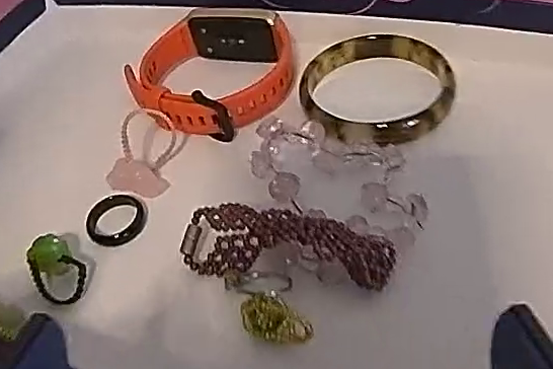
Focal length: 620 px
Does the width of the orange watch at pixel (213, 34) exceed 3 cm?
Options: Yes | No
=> Yes
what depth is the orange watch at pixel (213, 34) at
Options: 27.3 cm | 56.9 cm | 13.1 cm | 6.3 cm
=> 27.3 cm
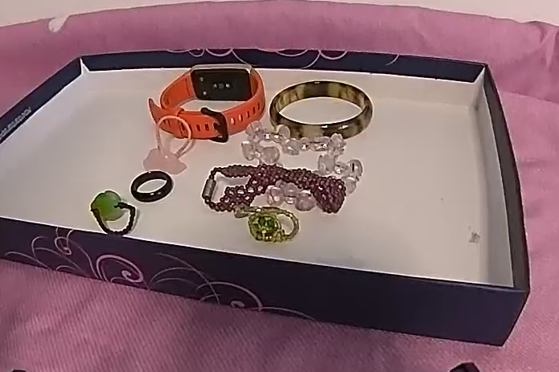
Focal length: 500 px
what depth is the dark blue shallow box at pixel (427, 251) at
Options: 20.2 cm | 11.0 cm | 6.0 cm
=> 20.2 cm
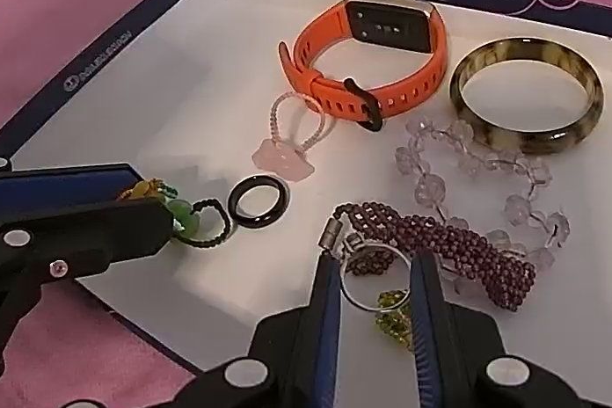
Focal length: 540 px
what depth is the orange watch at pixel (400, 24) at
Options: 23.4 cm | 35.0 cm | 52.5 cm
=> 23.4 cm
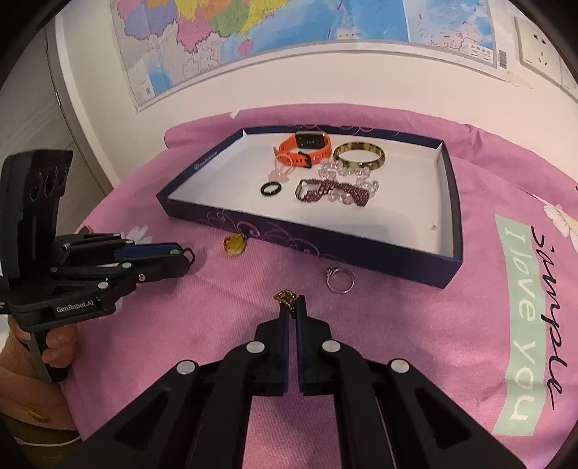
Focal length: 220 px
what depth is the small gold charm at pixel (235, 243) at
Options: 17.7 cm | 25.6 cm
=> 17.7 cm
